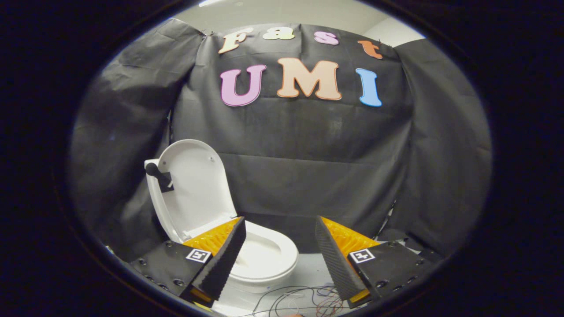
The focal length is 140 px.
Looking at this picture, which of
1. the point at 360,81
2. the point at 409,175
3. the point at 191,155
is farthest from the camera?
the point at 409,175

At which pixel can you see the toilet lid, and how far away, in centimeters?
[196, 185], 49.6 centimeters

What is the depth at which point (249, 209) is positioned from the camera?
2.626 feet

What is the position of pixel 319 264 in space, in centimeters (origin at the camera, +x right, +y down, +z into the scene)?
(17.7, 60.5, 56.3)

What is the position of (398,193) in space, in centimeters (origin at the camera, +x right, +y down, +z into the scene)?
(79.0, 23.4, 76.0)

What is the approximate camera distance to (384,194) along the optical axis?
2.495ft

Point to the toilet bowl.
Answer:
(269, 255)

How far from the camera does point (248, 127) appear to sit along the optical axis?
0.74 metres

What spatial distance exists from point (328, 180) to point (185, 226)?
0.73 meters

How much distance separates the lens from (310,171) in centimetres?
75.4

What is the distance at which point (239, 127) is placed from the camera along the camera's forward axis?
74.3 centimetres

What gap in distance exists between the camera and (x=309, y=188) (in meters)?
0.77

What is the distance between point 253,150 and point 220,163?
0.663 ft

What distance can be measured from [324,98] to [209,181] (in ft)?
2.35

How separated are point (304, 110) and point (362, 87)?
40.3 centimetres

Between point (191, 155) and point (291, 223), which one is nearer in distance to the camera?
point (191, 155)

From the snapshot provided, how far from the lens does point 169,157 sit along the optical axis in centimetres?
37.9

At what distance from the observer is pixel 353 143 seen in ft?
2.34

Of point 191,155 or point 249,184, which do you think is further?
point 249,184
